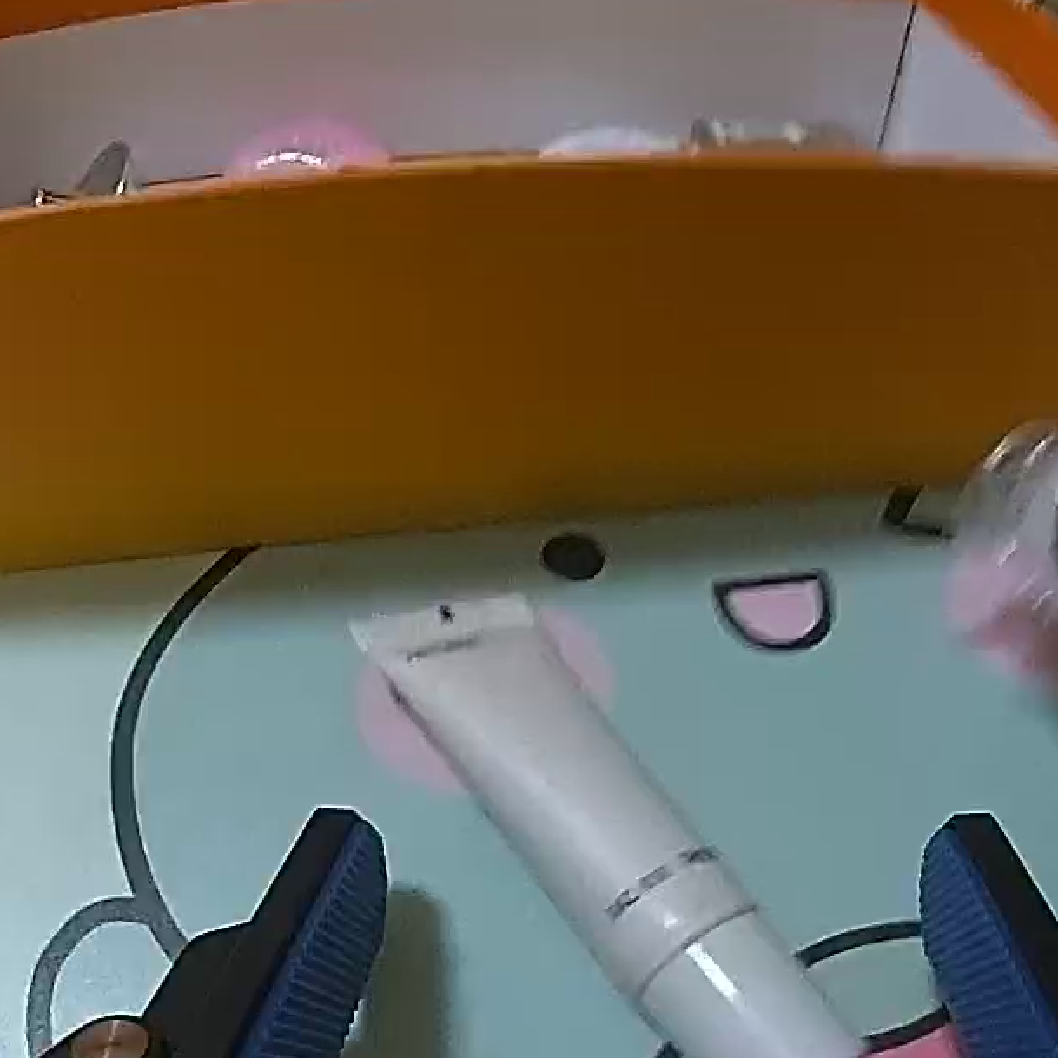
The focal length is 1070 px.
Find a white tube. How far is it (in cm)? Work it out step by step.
Pixel: (600, 827)
Endpoints: (554, 906), (679, 813)
Size in pixels = sqrt((679 - 554)**2 + (906 - 813)**2) = 156 px
Actual size ~ 1.9 cm
Distance = focal length * actual size / size in pixels = 1070 * 1.9 / 156 = 13.0 cm
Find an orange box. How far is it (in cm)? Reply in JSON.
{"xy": [461, 341], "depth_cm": 14.5}
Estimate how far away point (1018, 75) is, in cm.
20.1
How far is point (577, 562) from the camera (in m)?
0.173
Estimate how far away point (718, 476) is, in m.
0.176
